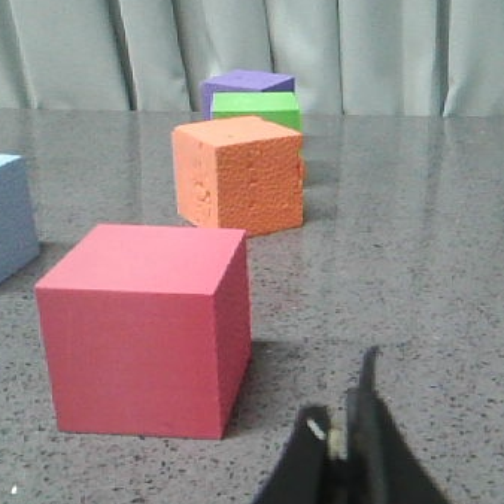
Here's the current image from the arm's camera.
toward the purple cube at pixel (240,81), the camera-relative depth direction for the red cube at pixel (145,304): farther
The purple cube at pixel (240,81) is the target; the vertical direction the red cube at pixel (145,304) needs to travel in the image is up.
